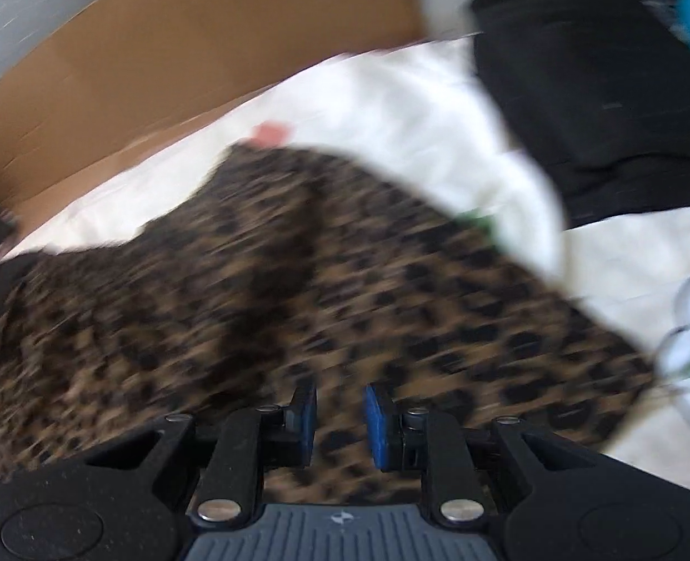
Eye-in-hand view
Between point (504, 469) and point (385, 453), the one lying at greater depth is point (385, 453).
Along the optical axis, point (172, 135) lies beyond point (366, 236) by 234 millimeters.
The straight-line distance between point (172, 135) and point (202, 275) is 319 millimeters.
